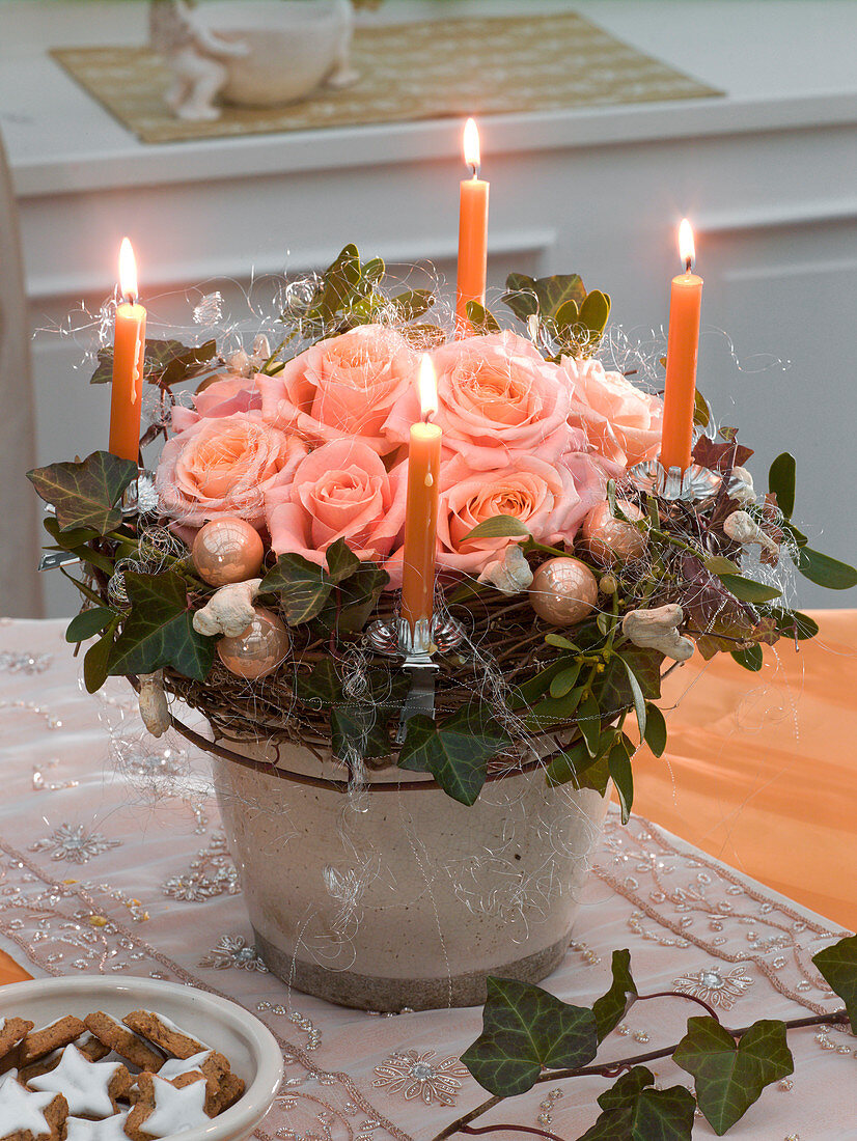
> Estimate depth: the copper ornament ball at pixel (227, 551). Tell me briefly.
About 0.732 metres.
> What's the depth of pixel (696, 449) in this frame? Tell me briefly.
Approximately 0.792 metres.
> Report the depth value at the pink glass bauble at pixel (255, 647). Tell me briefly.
Somewhere near 0.717 metres.
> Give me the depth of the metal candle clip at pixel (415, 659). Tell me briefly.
I'd estimate 0.709 metres.
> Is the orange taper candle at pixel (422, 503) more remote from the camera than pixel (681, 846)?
nope
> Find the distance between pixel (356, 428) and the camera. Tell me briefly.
Pixel (356, 428) sits about 0.777 metres away.
